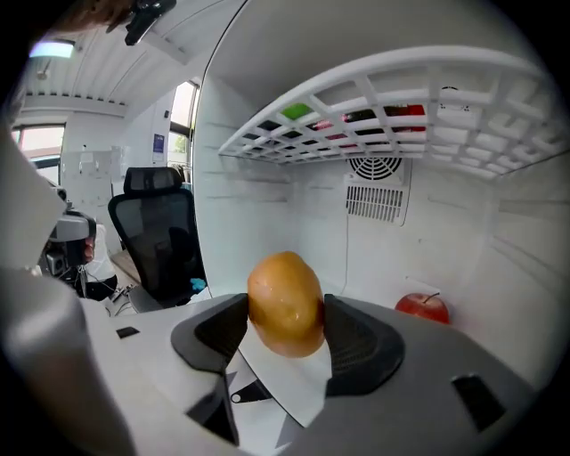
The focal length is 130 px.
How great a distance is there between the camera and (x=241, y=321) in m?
0.080

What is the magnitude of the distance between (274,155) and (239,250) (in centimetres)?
18.5

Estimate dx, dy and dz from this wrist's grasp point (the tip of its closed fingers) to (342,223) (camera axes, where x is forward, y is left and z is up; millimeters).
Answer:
(122, -110, 60)

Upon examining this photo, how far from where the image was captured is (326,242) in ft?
0.852

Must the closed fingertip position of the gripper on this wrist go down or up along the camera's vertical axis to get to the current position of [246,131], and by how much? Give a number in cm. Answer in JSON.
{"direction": "up", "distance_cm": 14.8}

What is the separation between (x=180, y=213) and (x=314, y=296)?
94.8 cm

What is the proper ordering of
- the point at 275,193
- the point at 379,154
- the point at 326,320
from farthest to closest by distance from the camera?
the point at 275,193
the point at 379,154
the point at 326,320

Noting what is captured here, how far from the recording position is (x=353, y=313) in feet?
0.199

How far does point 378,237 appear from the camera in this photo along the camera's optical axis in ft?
0.603

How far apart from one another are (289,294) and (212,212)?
187mm

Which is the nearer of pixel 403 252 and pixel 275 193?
pixel 403 252

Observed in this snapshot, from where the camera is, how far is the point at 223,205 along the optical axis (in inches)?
8.50

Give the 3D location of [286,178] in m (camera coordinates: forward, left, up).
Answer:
(0.285, -0.003, 0.108)

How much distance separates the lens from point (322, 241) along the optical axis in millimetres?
265

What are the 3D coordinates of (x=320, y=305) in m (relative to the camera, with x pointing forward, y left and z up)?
(0.089, -0.026, -0.057)

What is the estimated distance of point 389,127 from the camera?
7.8 centimetres

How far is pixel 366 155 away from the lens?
15.5 cm

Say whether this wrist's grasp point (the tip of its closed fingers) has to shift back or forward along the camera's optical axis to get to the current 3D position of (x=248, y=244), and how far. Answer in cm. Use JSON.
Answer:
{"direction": "forward", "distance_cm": 15.4}

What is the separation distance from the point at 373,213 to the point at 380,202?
0.064ft

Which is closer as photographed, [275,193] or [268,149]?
[268,149]

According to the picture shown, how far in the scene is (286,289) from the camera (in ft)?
0.289

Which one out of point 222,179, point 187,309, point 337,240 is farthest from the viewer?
point 337,240

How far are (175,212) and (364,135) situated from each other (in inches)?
38.01

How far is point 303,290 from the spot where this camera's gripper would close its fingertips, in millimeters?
28

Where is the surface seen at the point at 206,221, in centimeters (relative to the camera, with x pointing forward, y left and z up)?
(20.4, 13.0, 1.1)

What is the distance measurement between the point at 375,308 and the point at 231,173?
0.247 meters

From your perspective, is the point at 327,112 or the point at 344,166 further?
the point at 344,166
